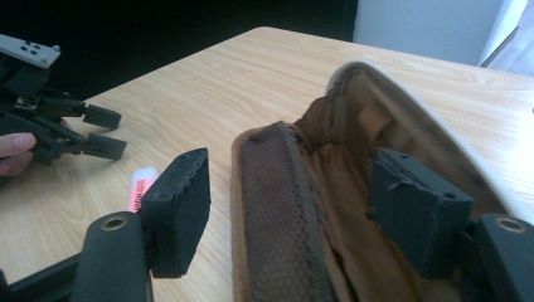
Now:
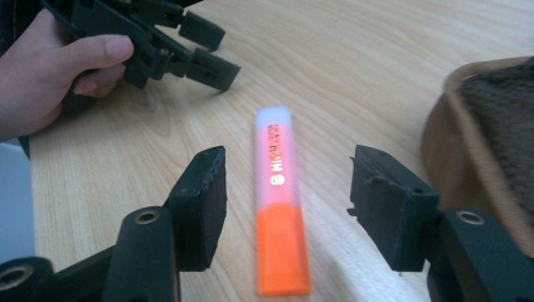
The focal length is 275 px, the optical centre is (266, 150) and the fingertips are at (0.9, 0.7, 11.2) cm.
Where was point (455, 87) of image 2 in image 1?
[238, 145]
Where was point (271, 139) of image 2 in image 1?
[138, 189]
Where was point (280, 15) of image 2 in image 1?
[169, 97]
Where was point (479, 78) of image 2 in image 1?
[249, 139]
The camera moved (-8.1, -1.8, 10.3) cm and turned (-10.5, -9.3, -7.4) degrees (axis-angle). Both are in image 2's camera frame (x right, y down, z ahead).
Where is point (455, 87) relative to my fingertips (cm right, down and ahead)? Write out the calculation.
In image 1: (238, 145)
Lens distortion: small
Without the rotation = (238, 145) rotated by (10.5, 9.3, 7.4) degrees = (287, 93)
Shift in x = 287 - 455 = -168 px
Pixels from centre = 287 - 266 = 21 px
Depth = (focal length · move right - pixels from centre · move ahead) / shift = (275 · (-8.1) - 21 · 10.3) / (-168) = (-2227.5 - 216.3) / (-168) = -2443.8 / (-168) = 14.5 cm
Right of the camera = (x - centre x) · depth / focal length = (455 - 266) · 14.5 / 275 = 10.0 cm
Down from the camera = (y - centre y) · depth / focal length = (87 - 150) · 14.5 / 275 = -3.3 cm
Offset = (right, down, depth) - fingertips = (10.0, -3.3, 14.5) - (0.9, 0.7, 11.2) = (9.1, -4.0, 3.3) cm
Is that point where the fingertips would close? no
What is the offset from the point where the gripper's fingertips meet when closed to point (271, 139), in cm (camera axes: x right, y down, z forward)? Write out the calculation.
In image 1: (138, 189)
Lens distortion: small
Without the rotation = (138, 189) rotated by (10.5, 9.3, 7.4) degrees = (189, 125)
Shift in x = 189 - 271 = -82 px
Pixels from centre = 189 - 266 = -77 px
Depth = (focal length · move right - pixels from centre · move ahead) / shift = (275 · (-8.1) - (-77) · 10.3) / (-82) = (-2227.5 - (-793.1)) / (-82) = -1434.4 / (-82) = 17.5 cm
Right of the camera = (x - centre x) · depth / focal length = (271 - 266) · 17.5 / 275 = 0.3 cm
Down from the camera = (y - centre y) · depth / focal length = (139 - 150) · 17.5 / 275 = -0.7 cm
Offset = (right, down, depth) - fingertips = (0.3, -0.7, 17.5) - (0.9, 0.7, 11.2) = (-0.6, -1.4, 6.3) cm
Is that point where the fingertips would close? no
